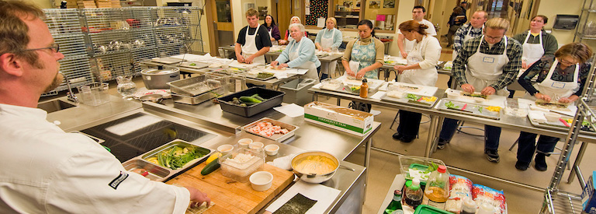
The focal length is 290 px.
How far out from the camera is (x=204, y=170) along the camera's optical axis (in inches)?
54.3

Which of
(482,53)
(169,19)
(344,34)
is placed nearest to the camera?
(482,53)

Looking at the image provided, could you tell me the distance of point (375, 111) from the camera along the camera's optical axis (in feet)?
14.1

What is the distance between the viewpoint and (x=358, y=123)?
1.90 meters

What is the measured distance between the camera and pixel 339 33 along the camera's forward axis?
582 cm

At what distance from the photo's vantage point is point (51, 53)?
0.93 meters

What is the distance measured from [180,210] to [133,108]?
1656 millimetres

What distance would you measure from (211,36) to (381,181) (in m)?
7.46

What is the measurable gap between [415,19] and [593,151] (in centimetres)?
299

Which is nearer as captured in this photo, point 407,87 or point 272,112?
point 272,112

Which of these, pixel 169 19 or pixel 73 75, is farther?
pixel 169 19

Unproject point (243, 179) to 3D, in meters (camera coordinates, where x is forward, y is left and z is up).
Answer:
(1.33, 0.25, -0.33)

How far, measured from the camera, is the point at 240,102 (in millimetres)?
2275

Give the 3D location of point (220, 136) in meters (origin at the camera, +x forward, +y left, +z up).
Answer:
(1.91, 0.51, -0.19)

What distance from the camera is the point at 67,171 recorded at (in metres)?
0.77

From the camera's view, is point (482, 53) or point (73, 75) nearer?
point (482, 53)

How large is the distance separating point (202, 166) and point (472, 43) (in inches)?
113

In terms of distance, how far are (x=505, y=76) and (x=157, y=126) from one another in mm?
3109

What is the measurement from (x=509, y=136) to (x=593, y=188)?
2.73 metres

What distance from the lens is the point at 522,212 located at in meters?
2.47

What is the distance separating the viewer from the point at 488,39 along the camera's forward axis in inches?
110

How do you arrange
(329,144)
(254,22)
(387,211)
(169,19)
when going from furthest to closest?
1. (169,19)
2. (254,22)
3. (329,144)
4. (387,211)

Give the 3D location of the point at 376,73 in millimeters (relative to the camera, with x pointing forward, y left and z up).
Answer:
(3689, -997, 422)
